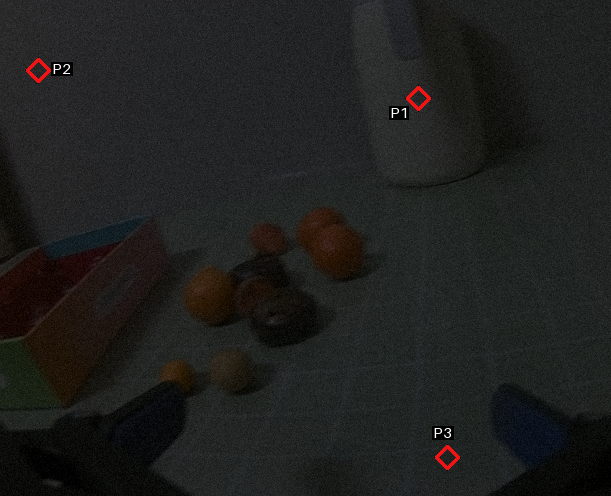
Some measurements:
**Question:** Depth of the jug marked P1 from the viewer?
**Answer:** 18.0 in

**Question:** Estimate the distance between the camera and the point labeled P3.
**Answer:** 6.5 in

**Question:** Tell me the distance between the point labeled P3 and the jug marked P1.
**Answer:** 14.9 in

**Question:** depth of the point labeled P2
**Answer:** 28.3 in

